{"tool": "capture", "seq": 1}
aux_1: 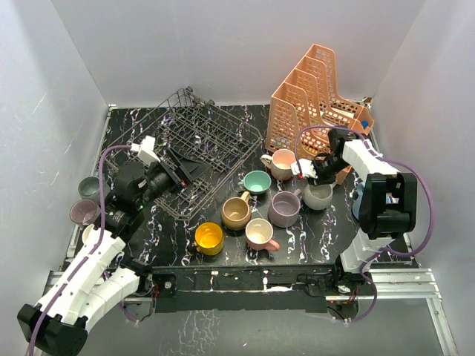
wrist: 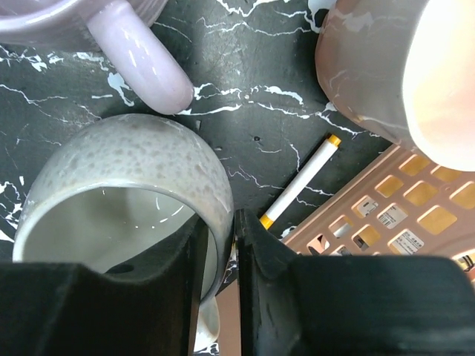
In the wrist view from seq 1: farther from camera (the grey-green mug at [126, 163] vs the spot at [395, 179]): The spot at [395, 179].
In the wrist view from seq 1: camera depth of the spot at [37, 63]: 15 centimeters.
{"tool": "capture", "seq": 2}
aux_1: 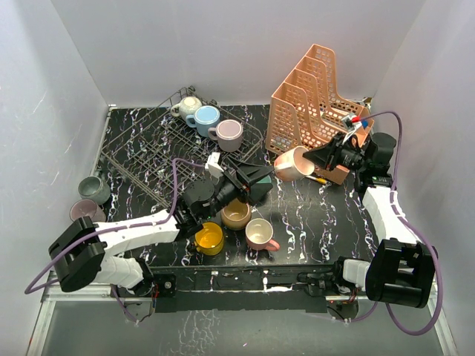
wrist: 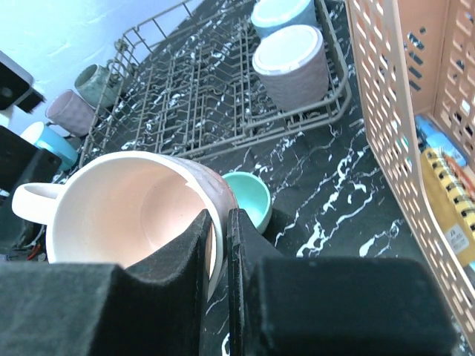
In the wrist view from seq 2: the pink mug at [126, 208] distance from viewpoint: 18 centimeters.
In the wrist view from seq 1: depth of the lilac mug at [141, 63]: 9 centimeters.
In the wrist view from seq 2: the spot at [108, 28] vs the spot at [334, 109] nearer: The spot at [334, 109].
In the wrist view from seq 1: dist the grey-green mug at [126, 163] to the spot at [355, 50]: 10 centimeters.
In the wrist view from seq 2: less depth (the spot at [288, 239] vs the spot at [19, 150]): The spot at [19, 150].
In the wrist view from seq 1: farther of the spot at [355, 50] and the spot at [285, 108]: The spot at [285, 108].
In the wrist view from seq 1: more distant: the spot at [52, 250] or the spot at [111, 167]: The spot at [52, 250].
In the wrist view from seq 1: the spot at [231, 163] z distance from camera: 20 centimeters.
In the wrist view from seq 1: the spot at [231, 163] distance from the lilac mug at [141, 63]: 11 centimeters.
